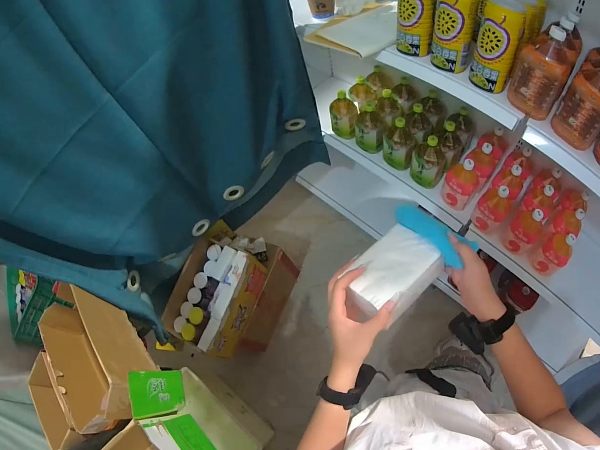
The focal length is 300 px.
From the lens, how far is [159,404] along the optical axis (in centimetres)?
54.9

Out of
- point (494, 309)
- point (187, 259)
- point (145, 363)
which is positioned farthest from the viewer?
point (187, 259)

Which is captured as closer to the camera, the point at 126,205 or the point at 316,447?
the point at 316,447

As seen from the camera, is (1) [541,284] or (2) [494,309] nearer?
(2) [494,309]

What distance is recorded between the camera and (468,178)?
75.6cm

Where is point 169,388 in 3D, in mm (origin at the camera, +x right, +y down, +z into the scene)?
(-340, 389, 609)

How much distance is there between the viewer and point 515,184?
0.70 metres

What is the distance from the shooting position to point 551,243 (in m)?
0.62

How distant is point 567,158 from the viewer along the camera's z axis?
39.0cm

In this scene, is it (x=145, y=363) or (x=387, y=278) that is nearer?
(x=387, y=278)

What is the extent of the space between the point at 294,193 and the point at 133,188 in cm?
104.6

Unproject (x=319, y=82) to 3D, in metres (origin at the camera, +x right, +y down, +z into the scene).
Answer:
(0.076, -0.712, 1.376)

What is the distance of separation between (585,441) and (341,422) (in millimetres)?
336

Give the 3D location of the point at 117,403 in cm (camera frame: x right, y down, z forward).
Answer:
(-44.3, 38.7, 49.9)

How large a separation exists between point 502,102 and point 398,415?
608 mm

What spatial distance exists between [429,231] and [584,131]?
1.247 ft

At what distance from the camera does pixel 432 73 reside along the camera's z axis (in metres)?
0.55

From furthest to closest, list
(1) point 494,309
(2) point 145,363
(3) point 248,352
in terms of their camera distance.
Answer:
(3) point 248,352 > (2) point 145,363 > (1) point 494,309

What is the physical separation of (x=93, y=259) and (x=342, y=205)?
3.944ft

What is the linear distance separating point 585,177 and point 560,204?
422 mm

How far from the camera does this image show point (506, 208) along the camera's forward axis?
0.70 meters

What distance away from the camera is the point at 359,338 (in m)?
0.35

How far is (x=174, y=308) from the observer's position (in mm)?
1101
